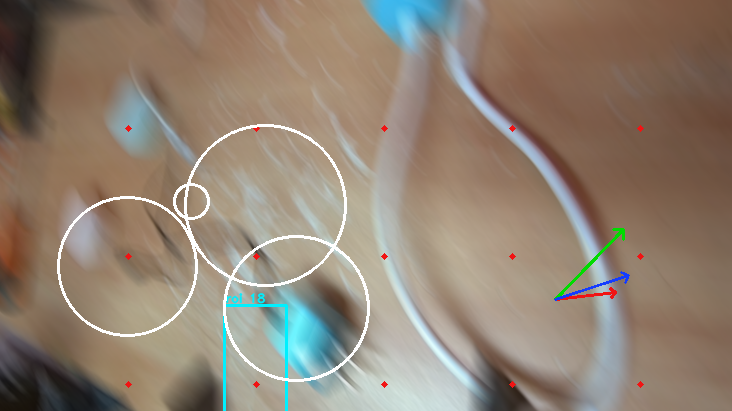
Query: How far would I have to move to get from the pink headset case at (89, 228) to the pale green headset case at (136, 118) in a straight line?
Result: Roughly 130 mm.
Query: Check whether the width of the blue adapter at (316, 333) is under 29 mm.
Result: No.
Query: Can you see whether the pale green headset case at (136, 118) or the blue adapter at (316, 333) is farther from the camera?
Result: The pale green headset case.
